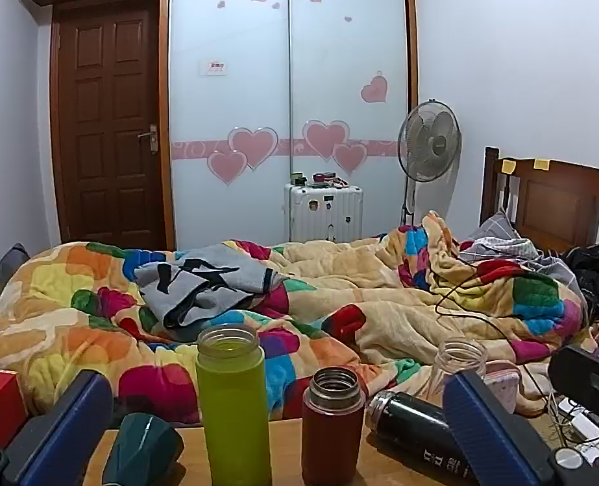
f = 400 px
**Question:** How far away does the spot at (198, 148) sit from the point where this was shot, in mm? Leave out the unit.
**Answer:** 2210

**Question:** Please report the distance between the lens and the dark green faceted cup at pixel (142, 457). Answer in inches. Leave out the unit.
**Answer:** 12.8

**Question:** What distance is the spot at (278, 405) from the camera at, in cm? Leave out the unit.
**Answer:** 64.6

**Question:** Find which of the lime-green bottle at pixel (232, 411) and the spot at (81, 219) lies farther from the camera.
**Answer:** spot at (81, 219)

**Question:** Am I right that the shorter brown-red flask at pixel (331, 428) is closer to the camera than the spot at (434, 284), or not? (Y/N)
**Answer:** Y

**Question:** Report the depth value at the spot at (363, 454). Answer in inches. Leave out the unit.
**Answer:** 16.5

